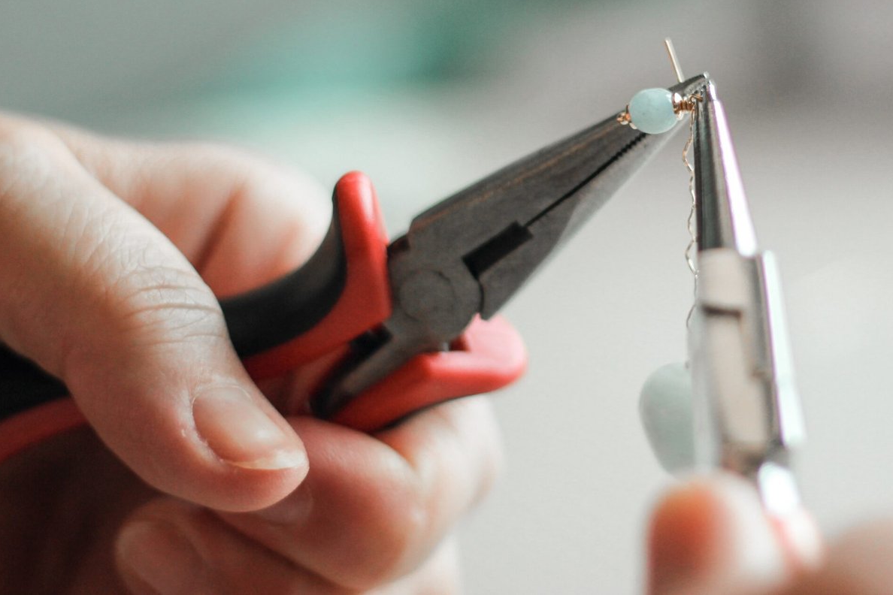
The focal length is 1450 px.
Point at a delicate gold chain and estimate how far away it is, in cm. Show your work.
Location: (690, 215)
Edge pixels: (690, 326), (692, 110)
Size in pixels = √((692 − 690)² + (326 − 110)²) = 216 px
Actual size ≈ 3.1 cm
Distance from the camera = focal length × actual size ÷ size in pixels = 1450 × 3.1 ÷ 216 = 20.8 cm
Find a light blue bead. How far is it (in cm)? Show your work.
Location: (670, 416)
Edge pixels: (664, 364), (674, 472)
Size in pixels = √((674 − 664)² + (472 − 364)²) = 108 px
Actual size ≈ 1.5 cm
Distance from the camera = focal length × actual size ÷ size in pixels = 1450 × 1.5 ÷ 108 = 20.1 cm
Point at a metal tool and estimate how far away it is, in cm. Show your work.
Location: (740, 327)
Edge pixels: (706, 86), (772, 511)
Size in pixels = √((772 − 706)² + (511 − 86)²) = 430 px
Actual size ≈ 5.1 cm
Distance from the camera = focal length × actual size ÷ size in pixels = 1450 × 5.1 ÷ 430 = 17.2 cm
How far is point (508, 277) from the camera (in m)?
0.218
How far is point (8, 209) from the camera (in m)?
0.234
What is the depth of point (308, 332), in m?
0.221
